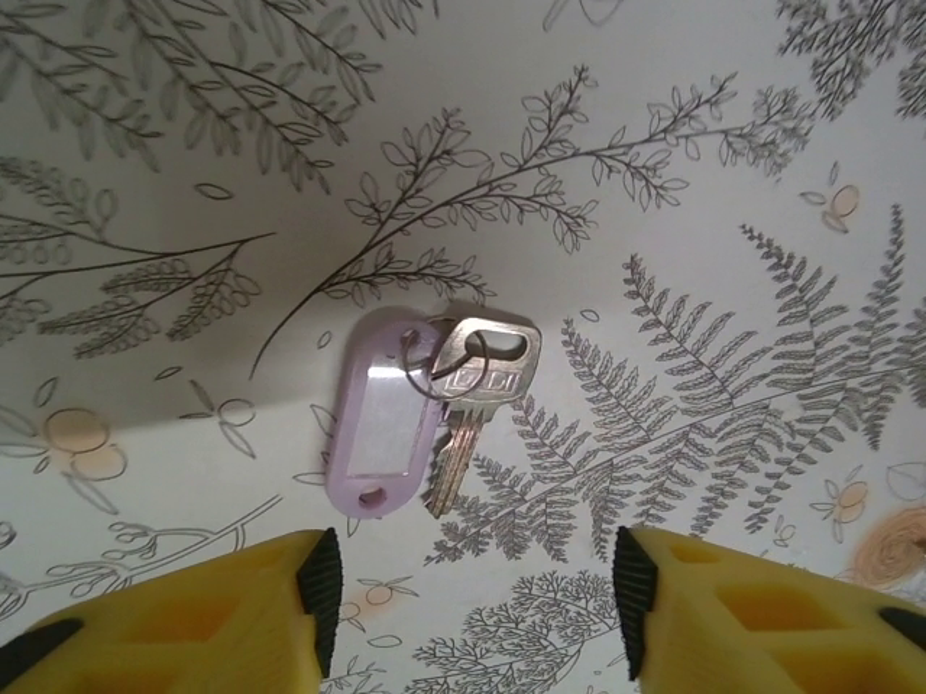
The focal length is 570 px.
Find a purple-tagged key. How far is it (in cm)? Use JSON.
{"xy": [387, 422], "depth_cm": 11.9}
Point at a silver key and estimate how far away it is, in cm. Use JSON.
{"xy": [510, 376], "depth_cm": 12.7}
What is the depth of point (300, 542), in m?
0.084
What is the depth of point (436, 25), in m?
0.096
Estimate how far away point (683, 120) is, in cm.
11.4
